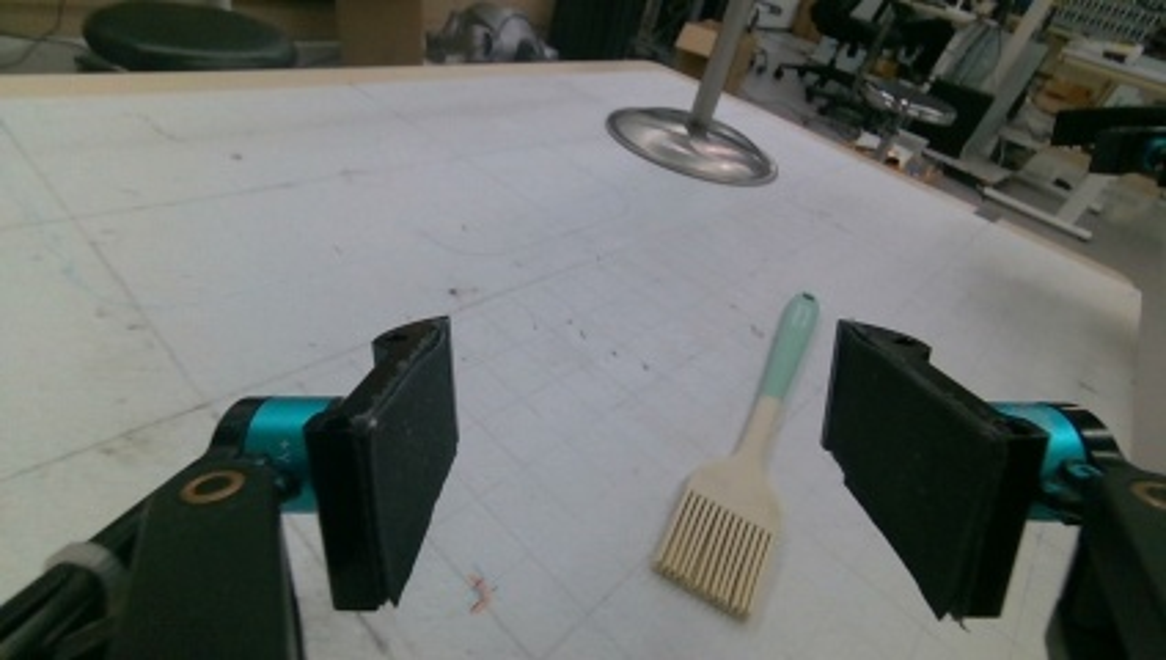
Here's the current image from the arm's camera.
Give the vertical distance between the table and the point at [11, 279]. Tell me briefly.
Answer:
Its height is 0.0 inches.
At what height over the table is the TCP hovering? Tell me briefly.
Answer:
The tips are 3.3 inches up.
